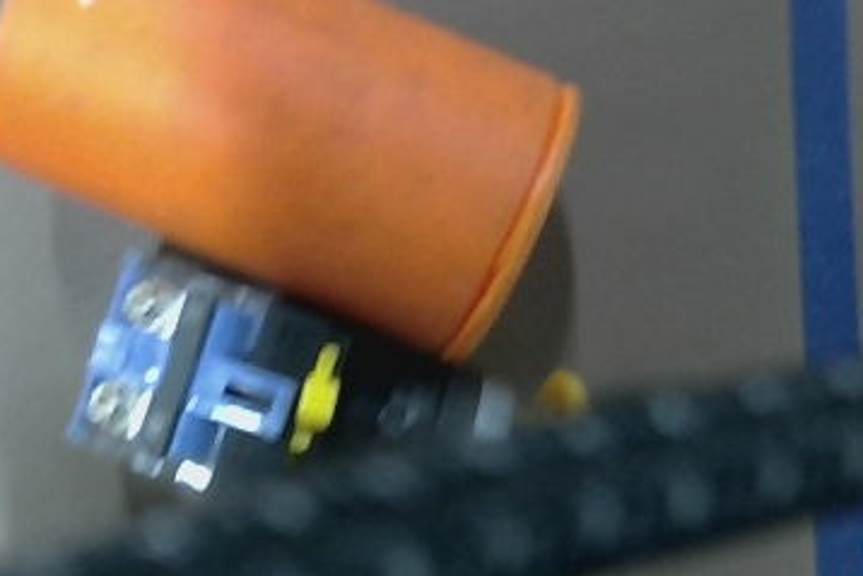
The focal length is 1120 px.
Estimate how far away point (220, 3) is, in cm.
15.5
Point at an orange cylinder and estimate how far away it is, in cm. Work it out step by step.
Location: (314, 138)
Edges: (5, 3), (535, 235)
Span in the image = √((535 - 5)² + (235 - 3)²) = 579 px
Physical span ≈ 8.0 cm
Distance = focal length × physical span / span in the image = 1120 × 8.0 / 579 = 15.5 cm
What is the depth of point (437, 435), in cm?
17.1
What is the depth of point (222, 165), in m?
0.157
